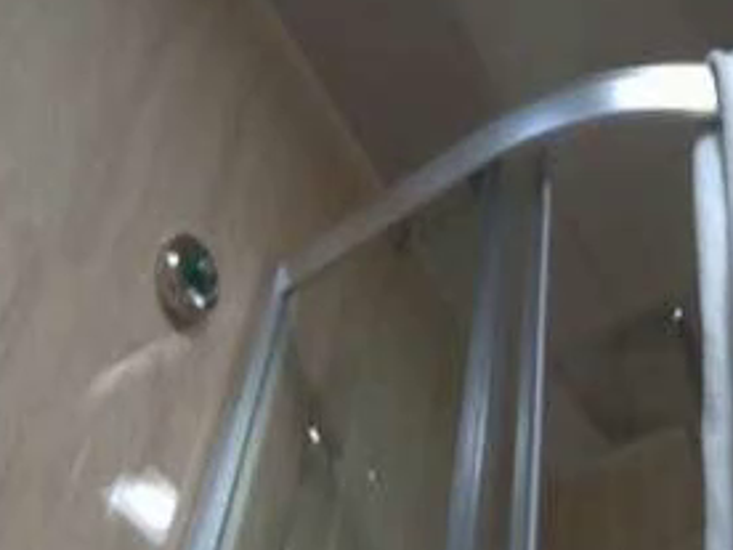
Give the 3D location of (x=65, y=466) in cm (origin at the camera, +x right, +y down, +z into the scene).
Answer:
(-32.0, 15.5, 93.7)

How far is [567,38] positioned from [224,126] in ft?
1.767

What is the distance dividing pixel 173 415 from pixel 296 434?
173mm

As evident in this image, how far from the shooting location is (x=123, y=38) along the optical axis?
1.196 metres

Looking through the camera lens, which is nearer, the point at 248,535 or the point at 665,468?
the point at 248,535

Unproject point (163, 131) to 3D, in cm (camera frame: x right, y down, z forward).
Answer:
(-26.8, -14.0, 120.4)

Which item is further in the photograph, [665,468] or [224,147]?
[665,468]

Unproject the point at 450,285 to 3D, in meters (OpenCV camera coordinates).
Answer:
(0.103, 0.011, 1.053)

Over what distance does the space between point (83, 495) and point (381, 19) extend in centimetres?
75.8

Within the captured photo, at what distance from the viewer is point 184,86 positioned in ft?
4.147

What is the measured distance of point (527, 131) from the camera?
3.467ft

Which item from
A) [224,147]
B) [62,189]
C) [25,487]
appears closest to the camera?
[25,487]

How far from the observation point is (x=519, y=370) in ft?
2.825

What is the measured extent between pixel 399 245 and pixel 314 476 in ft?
0.835

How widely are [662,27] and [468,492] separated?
0.788 metres

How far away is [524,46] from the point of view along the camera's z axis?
1400 mm

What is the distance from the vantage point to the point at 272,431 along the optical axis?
1138 millimetres

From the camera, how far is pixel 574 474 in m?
1.875

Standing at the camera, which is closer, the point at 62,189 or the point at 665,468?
the point at 62,189

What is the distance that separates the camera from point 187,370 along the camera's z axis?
43.77 inches

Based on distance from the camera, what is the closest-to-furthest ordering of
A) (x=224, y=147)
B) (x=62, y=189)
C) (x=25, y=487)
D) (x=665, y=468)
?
(x=25, y=487), (x=62, y=189), (x=224, y=147), (x=665, y=468)

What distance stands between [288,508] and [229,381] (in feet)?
0.502

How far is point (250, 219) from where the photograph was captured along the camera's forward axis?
4.229ft
